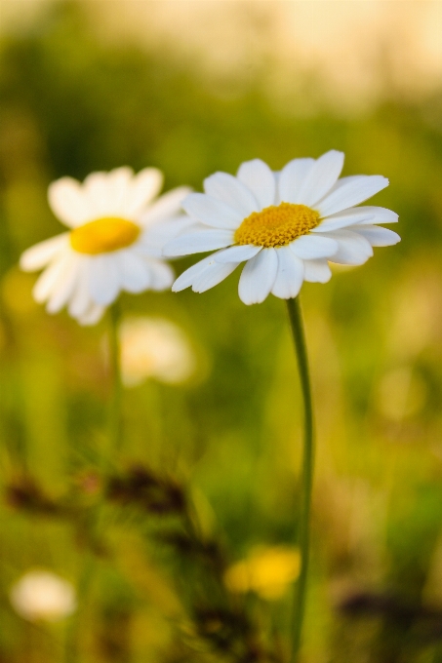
Between the white daisy at pixel 281,226 and the yellow pollen disc at pixel 277,225, the bigger item is the white daisy.
Given the white petal at pixel 356,217 and the thin plant stem at pixel 115,380, the farther one from the lens is the thin plant stem.
Relative to the camera, the yellow pollen disc at pixel 277,225 sits at a depth of 163 millimetres.
The photo places the green stem at pixel 307,474 at a depth of 161 millimetres.
A gripper closing on the thin plant stem at pixel 115,380 needs an opening of about 2 millimetres.
Measured end to end, the white petal at pixel 356,217 is approximately 15 millimetres.
